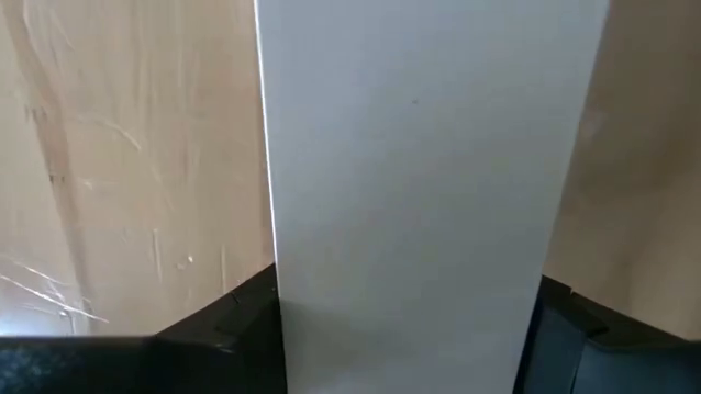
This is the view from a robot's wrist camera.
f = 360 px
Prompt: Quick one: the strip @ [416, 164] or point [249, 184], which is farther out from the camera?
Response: Point [249, 184] sits farther back.

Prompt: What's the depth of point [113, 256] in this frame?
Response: Maybe 15.3 centimeters.

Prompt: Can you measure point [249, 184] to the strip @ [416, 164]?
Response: Roughly 8.2 centimeters.

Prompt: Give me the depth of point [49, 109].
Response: About 13.3 centimeters.

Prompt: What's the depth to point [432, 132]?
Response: Roughly 6.0 centimeters.

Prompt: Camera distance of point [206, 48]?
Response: I'd estimate 11.5 centimeters.

